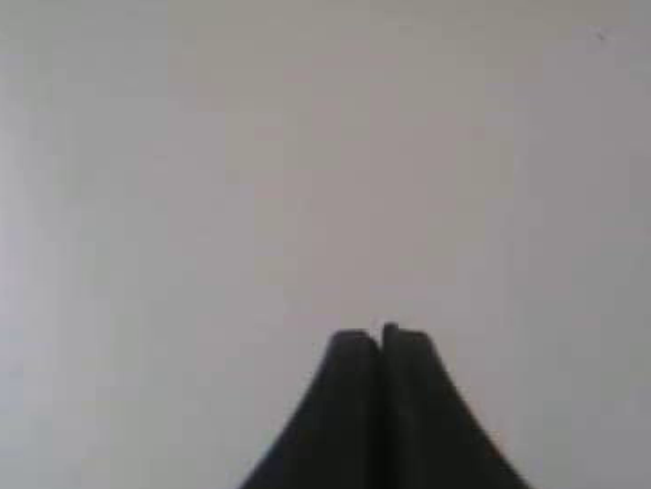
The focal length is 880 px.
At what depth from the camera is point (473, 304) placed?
28.1 centimetres

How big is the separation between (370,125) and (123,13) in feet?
0.481

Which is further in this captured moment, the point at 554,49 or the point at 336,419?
the point at 554,49

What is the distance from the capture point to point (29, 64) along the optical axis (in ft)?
1.279

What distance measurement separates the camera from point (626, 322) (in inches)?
10.72

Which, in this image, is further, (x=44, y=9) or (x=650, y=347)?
(x=44, y=9)

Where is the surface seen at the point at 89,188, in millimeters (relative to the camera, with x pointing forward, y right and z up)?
(330, -87, 21)

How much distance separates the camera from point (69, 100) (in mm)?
370

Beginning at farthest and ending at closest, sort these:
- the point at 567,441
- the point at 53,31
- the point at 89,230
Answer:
the point at 53,31 → the point at 89,230 → the point at 567,441

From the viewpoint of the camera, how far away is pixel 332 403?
0.316ft

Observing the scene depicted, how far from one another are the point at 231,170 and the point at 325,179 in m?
0.036

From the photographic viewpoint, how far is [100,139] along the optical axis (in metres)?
0.351

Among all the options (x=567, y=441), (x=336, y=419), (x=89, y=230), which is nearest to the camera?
(x=336, y=419)

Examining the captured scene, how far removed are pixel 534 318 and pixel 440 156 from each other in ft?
0.273

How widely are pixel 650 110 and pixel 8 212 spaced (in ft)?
0.807

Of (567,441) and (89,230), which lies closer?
(567,441)

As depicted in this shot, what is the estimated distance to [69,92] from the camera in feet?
1.224

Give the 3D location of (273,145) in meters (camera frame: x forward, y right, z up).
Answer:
(0.343, -0.020, 0.038)

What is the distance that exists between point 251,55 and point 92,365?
16.9cm

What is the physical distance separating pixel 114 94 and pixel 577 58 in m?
0.198

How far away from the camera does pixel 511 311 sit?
27.8 cm

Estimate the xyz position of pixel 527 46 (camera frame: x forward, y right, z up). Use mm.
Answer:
(382, 89, 87)

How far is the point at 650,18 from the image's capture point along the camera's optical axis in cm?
39.1
